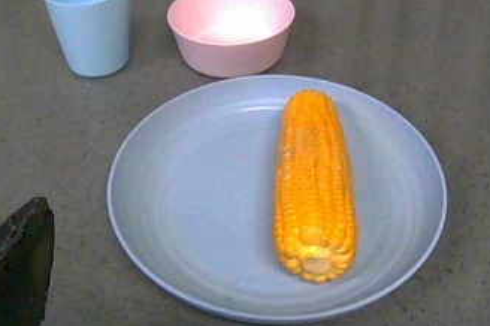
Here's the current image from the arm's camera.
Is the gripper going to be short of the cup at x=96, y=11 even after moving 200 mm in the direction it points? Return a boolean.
true
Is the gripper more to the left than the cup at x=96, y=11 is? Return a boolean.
false
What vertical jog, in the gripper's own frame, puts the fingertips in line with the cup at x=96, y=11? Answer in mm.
down by 133 mm
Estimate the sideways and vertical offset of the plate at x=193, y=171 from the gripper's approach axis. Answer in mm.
left by 49 mm and down by 206 mm
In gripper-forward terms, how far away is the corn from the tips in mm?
approx. 178 mm
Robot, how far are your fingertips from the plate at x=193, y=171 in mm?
approx. 339 mm
